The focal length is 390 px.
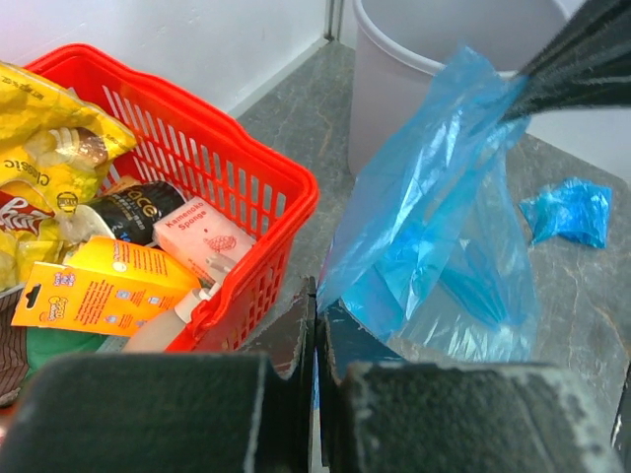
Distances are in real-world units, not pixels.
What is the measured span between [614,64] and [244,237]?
36.2 cm

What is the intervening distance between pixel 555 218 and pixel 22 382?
700 millimetres

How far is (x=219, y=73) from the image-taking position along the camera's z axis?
64.5cm

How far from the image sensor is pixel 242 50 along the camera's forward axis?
0.662 m

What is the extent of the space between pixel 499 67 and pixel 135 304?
21.06 inches

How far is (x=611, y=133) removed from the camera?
2.170 ft

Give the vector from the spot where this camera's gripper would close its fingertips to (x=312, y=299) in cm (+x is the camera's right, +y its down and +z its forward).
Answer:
(-0.1, 0.0, -2.8)

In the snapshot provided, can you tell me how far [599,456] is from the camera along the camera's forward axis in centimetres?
2.9

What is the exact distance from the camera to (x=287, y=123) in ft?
2.269

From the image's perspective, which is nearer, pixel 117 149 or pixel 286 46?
pixel 117 149

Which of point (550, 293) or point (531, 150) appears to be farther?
point (531, 150)

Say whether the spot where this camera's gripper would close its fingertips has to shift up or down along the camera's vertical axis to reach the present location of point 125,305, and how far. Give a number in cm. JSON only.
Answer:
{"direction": "down", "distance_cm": 4.7}

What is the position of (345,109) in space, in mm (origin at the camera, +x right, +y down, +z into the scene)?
(45, -238, 719)

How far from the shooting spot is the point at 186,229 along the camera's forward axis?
0.424m

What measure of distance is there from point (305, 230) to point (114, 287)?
286mm

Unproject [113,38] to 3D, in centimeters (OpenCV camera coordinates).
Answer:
(-25.0, -24.0, 46.1)

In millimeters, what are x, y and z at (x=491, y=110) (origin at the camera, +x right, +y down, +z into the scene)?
(86, -64, 193)

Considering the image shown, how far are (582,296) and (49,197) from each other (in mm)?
705

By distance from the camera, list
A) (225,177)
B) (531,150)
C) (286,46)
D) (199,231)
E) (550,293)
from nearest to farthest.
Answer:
(225,177), (199,231), (550,293), (531,150), (286,46)

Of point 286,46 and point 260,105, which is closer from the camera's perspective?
point 260,105

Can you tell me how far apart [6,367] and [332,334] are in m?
0.377

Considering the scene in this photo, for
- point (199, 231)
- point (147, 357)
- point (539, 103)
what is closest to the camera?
point (147, 357)

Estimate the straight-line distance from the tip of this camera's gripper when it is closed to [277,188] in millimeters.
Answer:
216

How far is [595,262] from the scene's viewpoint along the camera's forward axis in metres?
0.588

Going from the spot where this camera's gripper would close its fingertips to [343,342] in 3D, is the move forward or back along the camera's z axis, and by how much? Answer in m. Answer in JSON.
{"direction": "back", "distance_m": 0.063}

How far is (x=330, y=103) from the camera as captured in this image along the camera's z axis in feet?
2.376

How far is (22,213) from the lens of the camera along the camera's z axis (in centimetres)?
38.3
